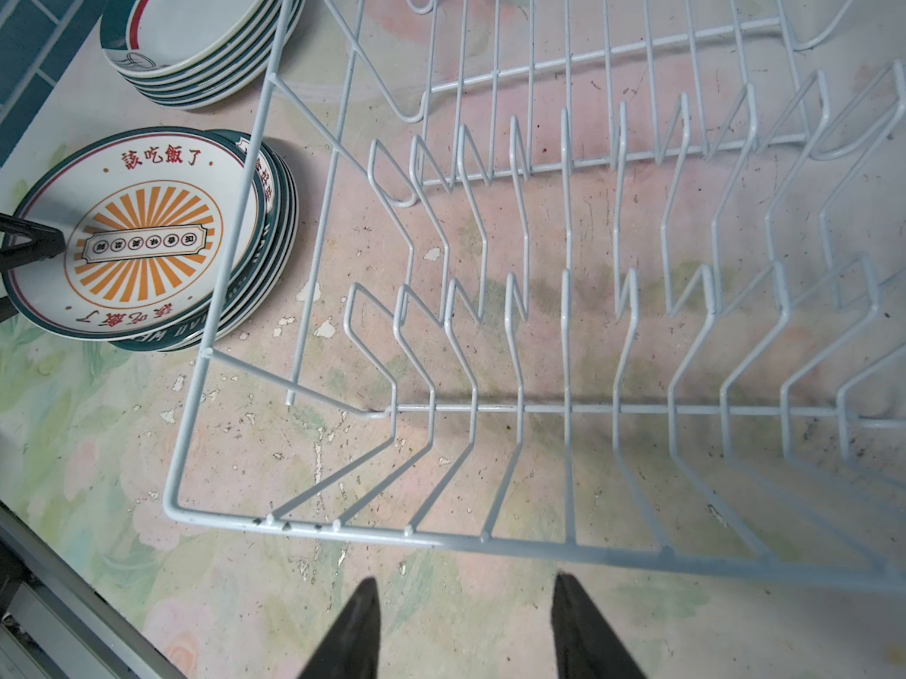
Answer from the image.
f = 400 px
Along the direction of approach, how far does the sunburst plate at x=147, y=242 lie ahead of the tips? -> It's 10.9 in.
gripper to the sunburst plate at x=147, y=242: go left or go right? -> Left, as far as I can tell.
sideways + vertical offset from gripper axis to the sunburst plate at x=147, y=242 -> Shift 10.0 in left and 1.0 in up.
